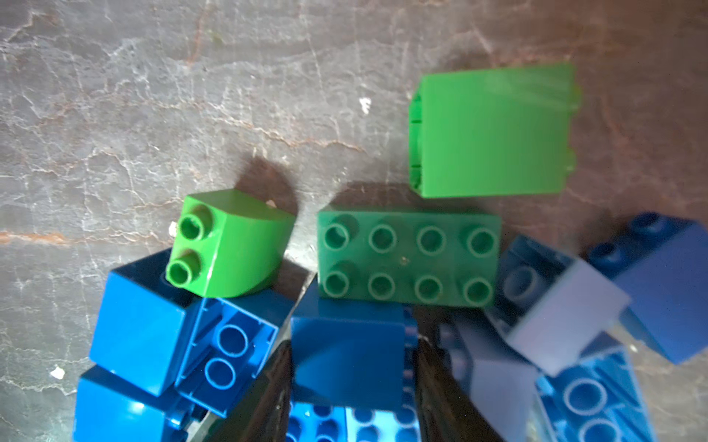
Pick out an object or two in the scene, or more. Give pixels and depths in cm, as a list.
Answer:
- dark blue square brick (345, 344): 8.1 cm

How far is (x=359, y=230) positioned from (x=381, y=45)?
2.67 inches

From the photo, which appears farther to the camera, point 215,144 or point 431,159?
point 215,144

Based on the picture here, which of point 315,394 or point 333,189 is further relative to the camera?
point 333,189

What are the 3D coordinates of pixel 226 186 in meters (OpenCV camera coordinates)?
(-0.056, -0.012, 0.113)

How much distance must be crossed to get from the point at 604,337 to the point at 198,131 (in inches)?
6.86

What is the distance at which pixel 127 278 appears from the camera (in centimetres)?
9.1

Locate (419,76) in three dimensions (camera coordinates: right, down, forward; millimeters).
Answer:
(27, -51, 97)

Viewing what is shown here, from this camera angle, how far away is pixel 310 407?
0.336 ft

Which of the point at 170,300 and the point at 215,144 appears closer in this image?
the point at 170,300

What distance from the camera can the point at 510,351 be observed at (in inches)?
3.25

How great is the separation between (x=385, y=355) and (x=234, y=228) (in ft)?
0.212

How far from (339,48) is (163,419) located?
154 millimetres

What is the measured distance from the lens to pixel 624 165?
3.69 inches

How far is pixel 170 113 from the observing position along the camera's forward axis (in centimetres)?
11.0

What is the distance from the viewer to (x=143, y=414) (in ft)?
0.323

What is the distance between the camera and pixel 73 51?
111 mm

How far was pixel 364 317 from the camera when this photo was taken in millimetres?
82
